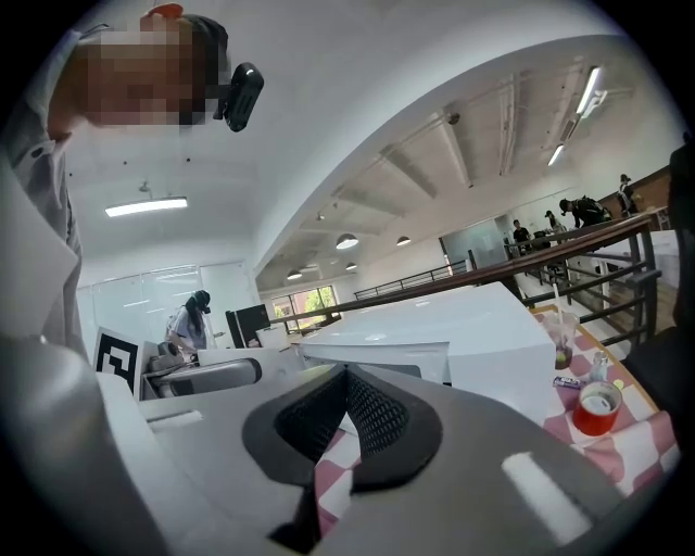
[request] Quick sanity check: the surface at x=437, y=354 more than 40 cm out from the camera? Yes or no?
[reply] No.
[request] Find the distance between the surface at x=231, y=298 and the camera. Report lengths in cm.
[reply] The surface at x=231, y=298 sits about 285 cm away.
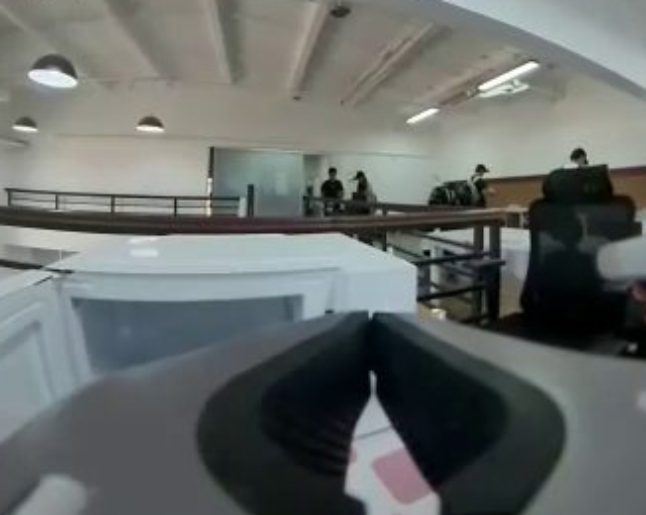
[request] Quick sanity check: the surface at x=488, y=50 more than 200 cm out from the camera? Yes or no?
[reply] Yes.
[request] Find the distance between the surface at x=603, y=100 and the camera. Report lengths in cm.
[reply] The surface at x=603, y=100 sits about 313 cm away.
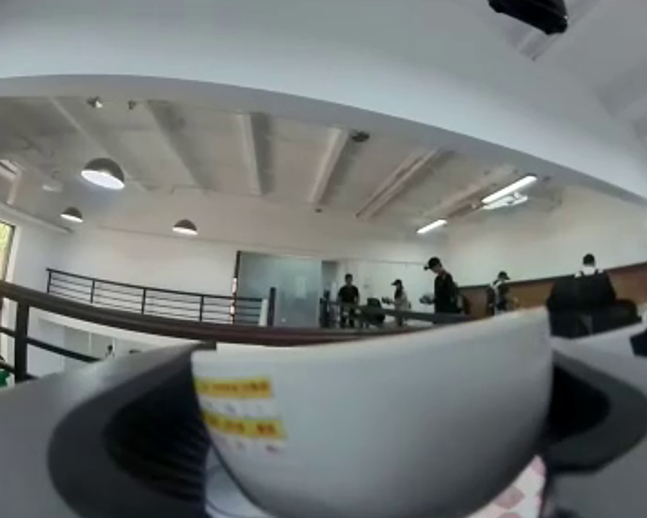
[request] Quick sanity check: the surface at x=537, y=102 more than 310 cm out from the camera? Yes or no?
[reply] No.
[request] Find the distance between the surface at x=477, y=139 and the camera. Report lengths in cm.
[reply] The surface at x=477, y=139 sits about 150 cm away.
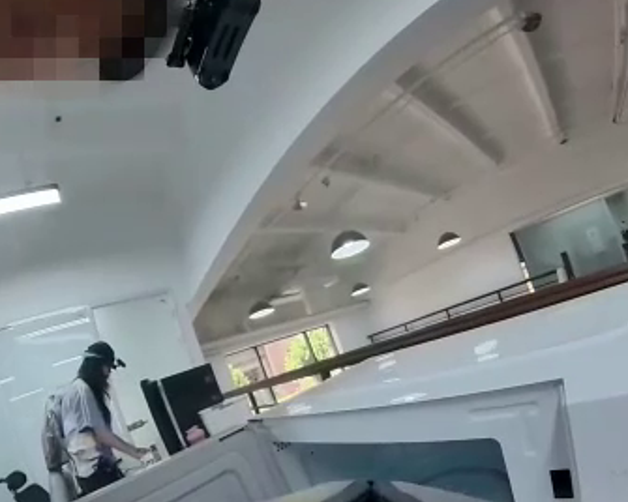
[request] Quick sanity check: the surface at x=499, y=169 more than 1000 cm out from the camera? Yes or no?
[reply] No.
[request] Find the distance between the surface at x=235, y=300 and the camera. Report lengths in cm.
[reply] The surface at x=235, y=300 sits about 577 cm away.
